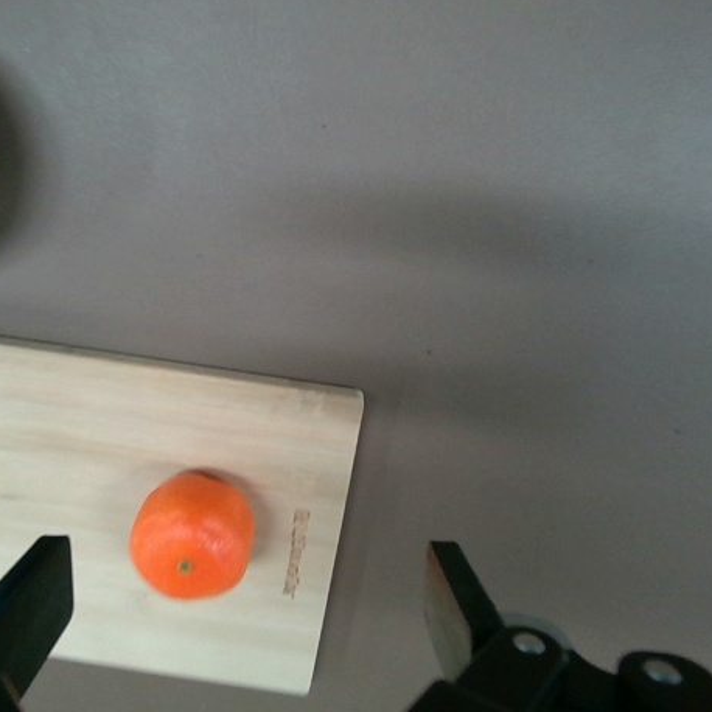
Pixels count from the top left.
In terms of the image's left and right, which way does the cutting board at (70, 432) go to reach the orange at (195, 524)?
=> Right.
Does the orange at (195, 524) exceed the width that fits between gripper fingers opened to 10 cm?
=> No.
